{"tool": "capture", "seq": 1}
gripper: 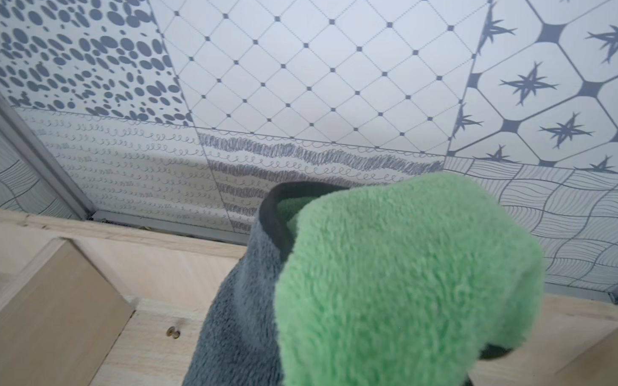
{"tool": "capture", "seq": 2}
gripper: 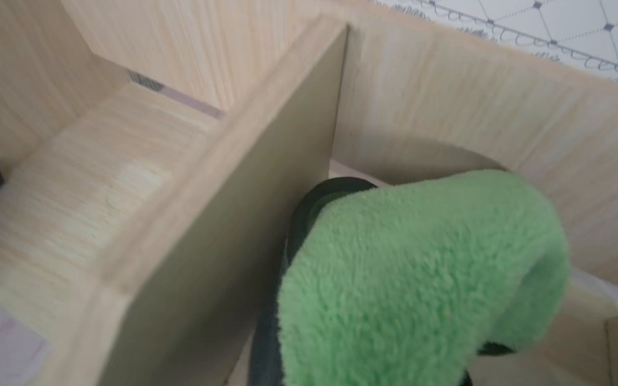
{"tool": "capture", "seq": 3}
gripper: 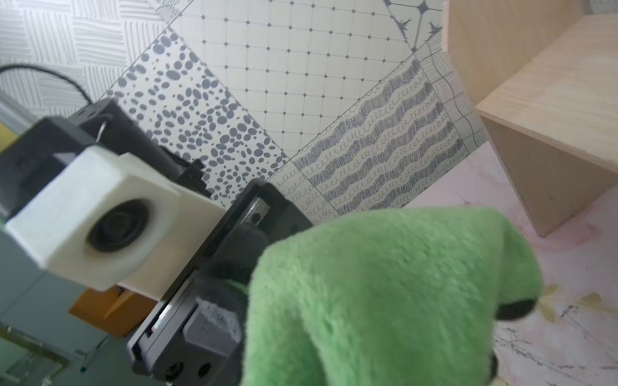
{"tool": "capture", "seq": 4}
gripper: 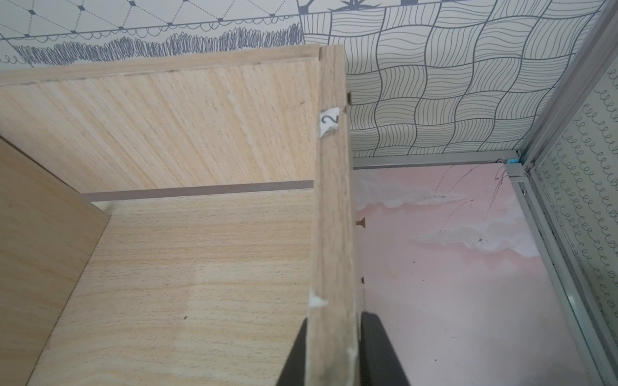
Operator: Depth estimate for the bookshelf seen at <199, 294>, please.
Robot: It's roughly 19.9 cm from the lens.
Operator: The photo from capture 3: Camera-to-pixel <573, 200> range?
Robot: Maybe 39.2 cm.
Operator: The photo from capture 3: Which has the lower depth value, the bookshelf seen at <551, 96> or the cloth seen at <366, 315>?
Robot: The cloth is closer.
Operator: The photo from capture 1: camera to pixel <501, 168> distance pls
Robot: I'd estimate 40.3 cm.
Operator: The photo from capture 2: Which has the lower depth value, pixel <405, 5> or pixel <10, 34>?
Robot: Looks like pixel <10, 34>.
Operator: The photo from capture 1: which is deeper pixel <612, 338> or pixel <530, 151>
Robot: Pixel <530, 151>, by depth.
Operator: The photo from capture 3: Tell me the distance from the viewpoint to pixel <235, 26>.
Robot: Approximately 54.3 cm.
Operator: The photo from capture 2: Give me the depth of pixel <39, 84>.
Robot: Close to 20.4 cm.
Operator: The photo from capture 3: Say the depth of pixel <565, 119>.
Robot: Somewhere near 22.0 cm.
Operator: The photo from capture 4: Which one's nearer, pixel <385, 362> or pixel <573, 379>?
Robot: That would be pixel <385, 362>.
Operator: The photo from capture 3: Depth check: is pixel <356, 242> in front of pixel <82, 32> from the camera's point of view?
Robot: Yes.
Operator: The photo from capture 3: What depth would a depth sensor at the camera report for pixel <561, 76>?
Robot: Roughly 25.0 cm from the viewpoint.
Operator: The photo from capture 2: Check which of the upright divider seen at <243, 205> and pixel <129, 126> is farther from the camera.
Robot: Pixel <129, 126>, it's more distant.
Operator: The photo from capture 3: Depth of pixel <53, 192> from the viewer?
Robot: About 9.5 cm.
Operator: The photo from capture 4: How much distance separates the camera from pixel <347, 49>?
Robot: Pixel <347, 49> sits about 38.6 cm away.
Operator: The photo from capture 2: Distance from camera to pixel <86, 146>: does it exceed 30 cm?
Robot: No.
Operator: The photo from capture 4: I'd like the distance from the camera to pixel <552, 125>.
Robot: Pixel <552, 125> sits about 43.9 cm away.
